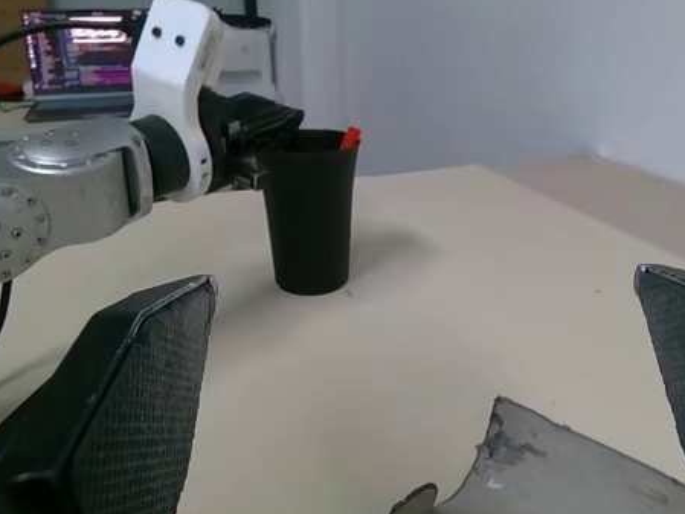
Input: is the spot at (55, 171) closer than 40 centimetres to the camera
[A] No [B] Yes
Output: B
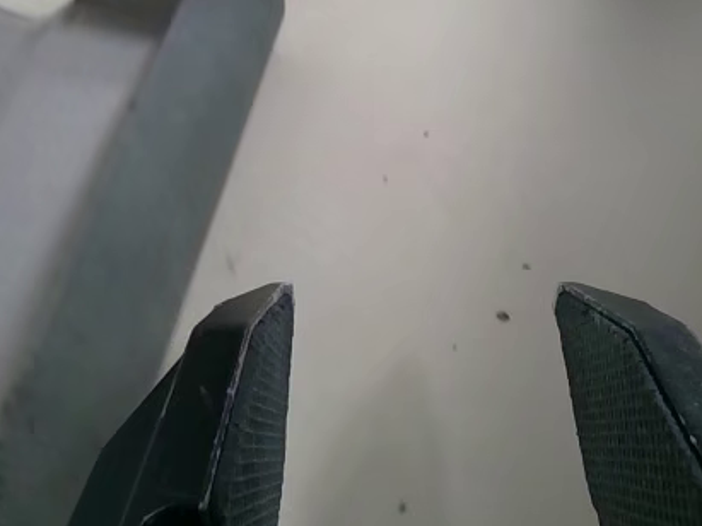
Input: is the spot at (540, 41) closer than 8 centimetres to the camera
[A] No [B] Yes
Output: A
